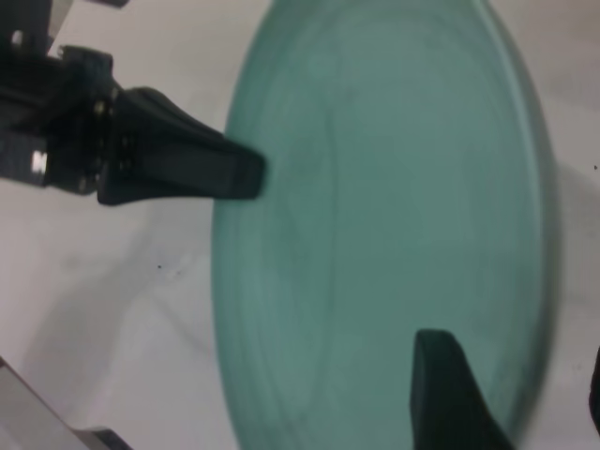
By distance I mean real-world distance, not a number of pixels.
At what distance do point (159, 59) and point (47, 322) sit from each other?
11.53 inches

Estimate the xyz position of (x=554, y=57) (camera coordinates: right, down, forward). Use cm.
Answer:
(15.6, -10.3, 34.5)

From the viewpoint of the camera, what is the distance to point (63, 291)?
0.579 m

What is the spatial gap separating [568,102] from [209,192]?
0.212m

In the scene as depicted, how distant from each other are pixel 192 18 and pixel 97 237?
0.243 meters

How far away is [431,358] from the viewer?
110 mm

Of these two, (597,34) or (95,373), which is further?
(95,373)

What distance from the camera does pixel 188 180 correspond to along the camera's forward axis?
289mm

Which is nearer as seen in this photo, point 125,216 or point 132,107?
point 132,107

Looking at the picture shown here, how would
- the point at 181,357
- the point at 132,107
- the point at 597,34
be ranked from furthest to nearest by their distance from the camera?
the point at 181,357 > the point at 597,34 > the point at 132,107

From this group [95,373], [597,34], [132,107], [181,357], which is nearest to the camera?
[132,107]

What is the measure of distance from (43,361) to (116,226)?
0.149 metres

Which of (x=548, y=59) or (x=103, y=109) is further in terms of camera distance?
(x=548, y=59)

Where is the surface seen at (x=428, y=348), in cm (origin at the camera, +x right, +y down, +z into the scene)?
(2.7, 2.4, 11.4)

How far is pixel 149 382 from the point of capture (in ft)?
1.520

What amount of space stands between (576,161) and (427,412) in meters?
0.271

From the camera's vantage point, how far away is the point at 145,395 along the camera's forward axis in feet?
1.511

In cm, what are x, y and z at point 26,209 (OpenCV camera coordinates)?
(-31.7, -2.4, 68.0)

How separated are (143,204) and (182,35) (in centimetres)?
18.3

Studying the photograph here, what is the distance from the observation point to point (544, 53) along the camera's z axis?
0.350 metres

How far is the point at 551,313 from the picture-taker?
0.301m

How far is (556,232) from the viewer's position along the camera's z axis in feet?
1.025

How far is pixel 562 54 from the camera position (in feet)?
1.125
